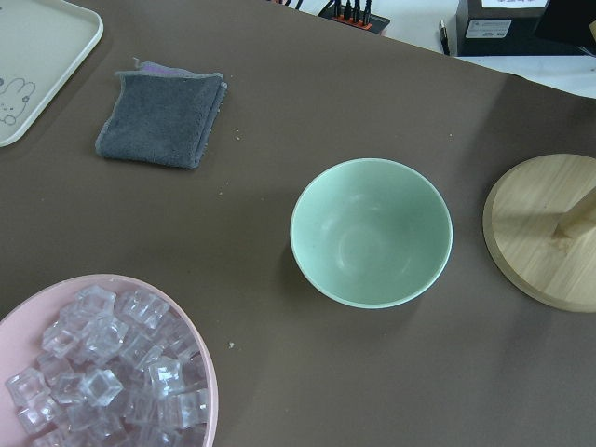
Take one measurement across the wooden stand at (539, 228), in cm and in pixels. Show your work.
Physical size ~ 13.7 cm
Edge pixels: (539, 157), (539, 300)
Size in the image = 300 - 157 = 143 px
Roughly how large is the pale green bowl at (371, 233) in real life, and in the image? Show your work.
Physical size ~ 13.3 cm
Edge pixels: (291, 233), (452, 233)
Size in the image = 452 - 291 = 161 px
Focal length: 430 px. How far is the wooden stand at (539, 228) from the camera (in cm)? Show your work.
Distance from the camera = focal length * physical size / size in the image = 430 * 13.7 / 143 = 41.2 cm
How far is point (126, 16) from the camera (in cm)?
57.5
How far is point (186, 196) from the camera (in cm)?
46.3
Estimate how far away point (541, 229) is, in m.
0.387
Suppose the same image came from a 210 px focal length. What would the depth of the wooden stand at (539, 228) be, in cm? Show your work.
Distance from the camera = focal length * physical size / size in the image = 210 * 13.7 / 143 = 20.1 cm
